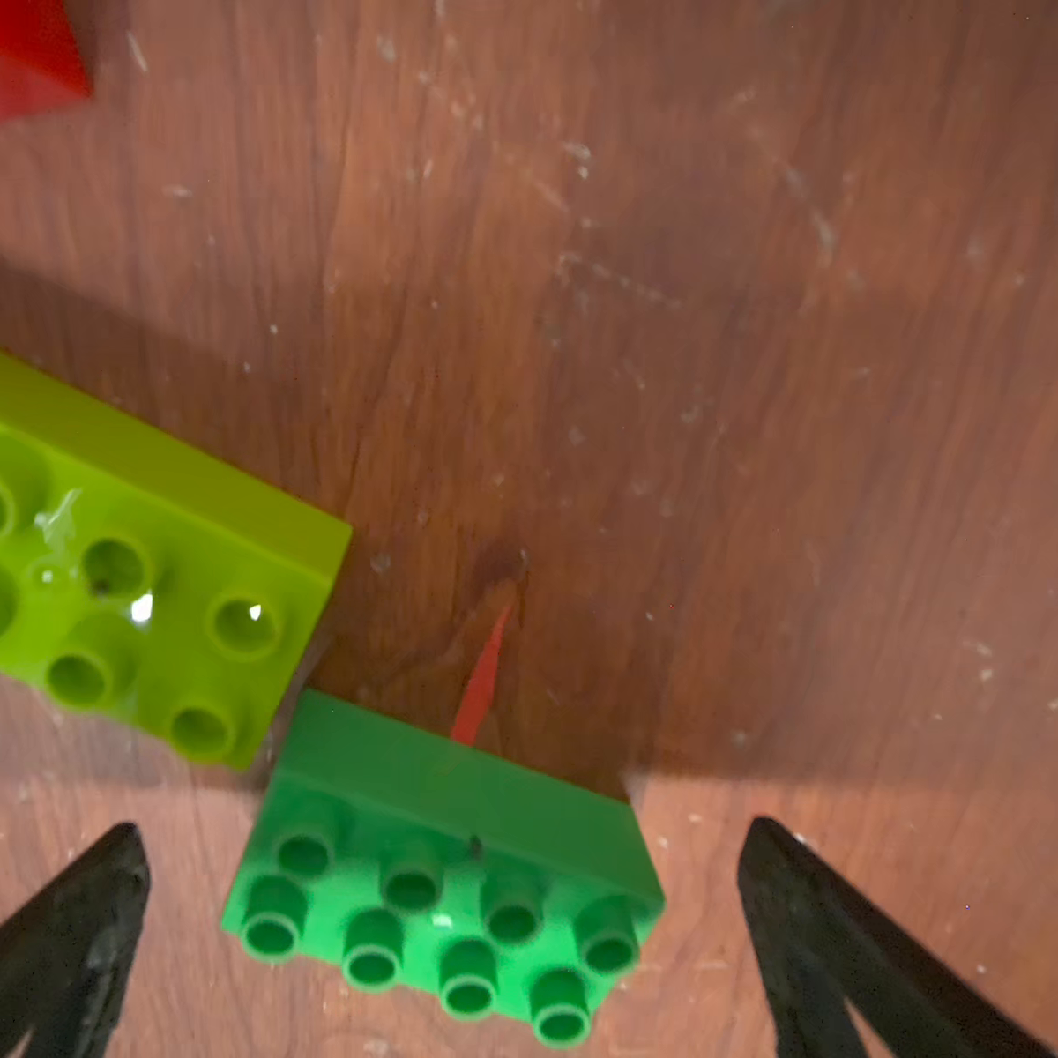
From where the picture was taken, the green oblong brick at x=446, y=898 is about 8.8 centimeters away.
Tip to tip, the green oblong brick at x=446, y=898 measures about 5.9 centimeters.
